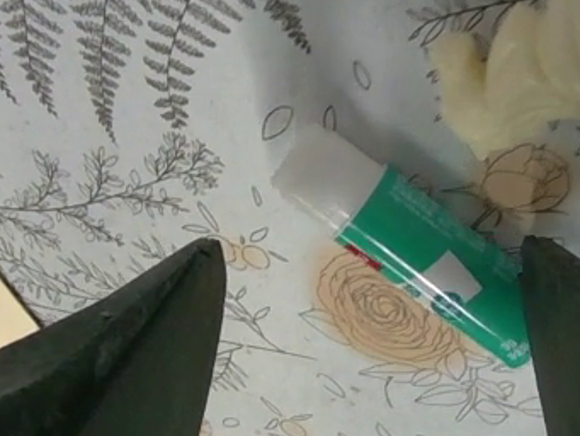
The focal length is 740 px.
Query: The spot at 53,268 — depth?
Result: 9.7 in
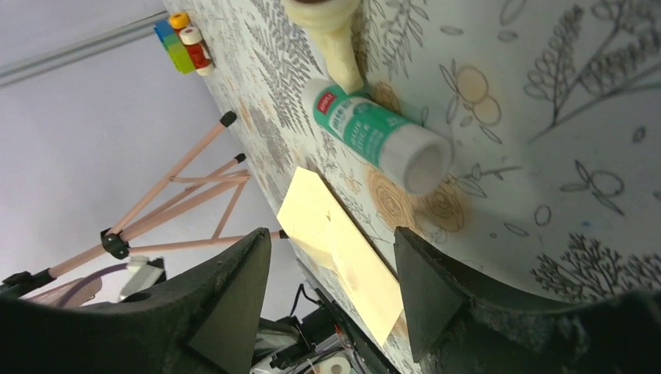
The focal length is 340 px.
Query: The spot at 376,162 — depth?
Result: 4.4 in
